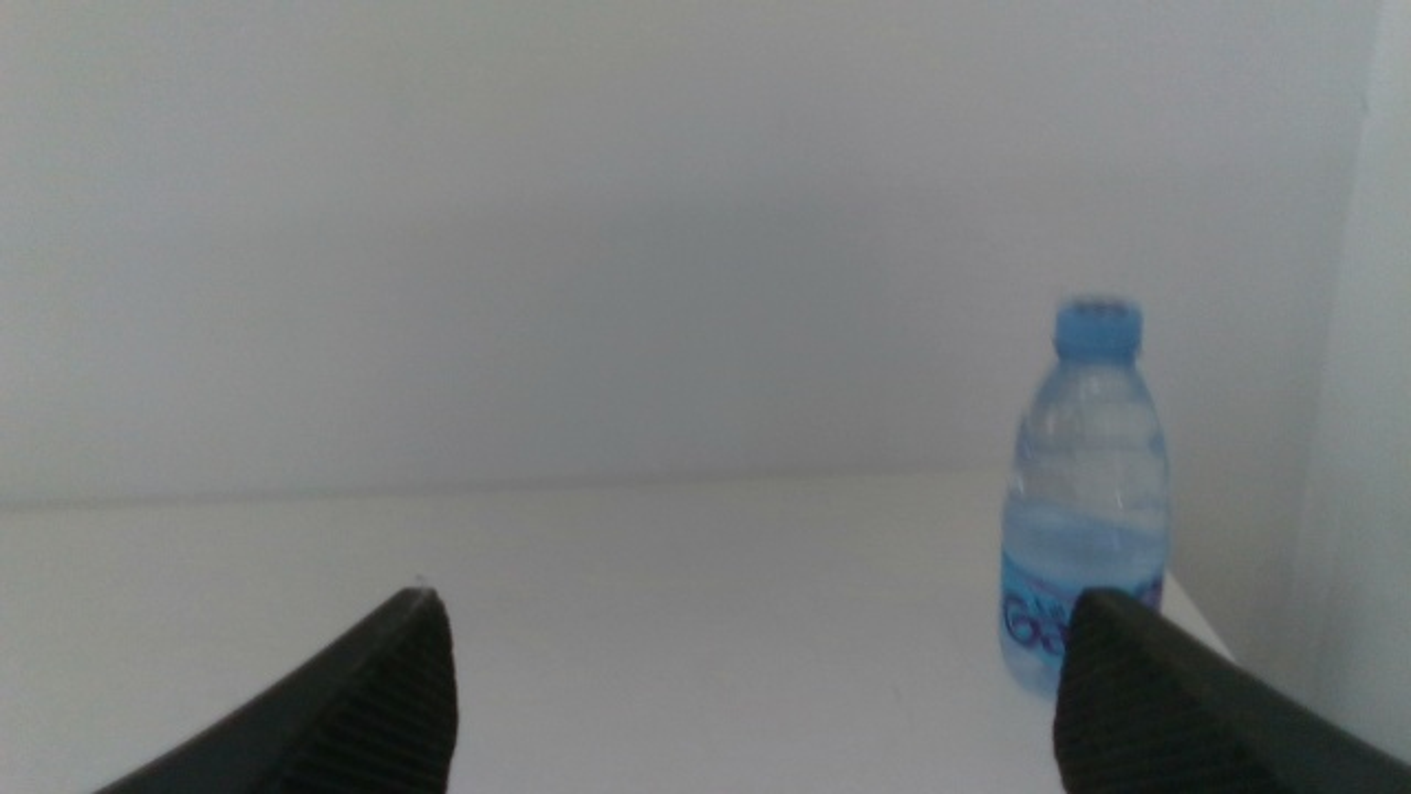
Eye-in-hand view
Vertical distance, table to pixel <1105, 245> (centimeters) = 13.5
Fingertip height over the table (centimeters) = 19.6
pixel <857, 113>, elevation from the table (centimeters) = 21.8
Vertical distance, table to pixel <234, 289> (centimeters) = 13.8
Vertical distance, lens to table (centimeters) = 26.8
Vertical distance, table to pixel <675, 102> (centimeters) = 23.0
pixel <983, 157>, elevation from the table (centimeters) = 19.0
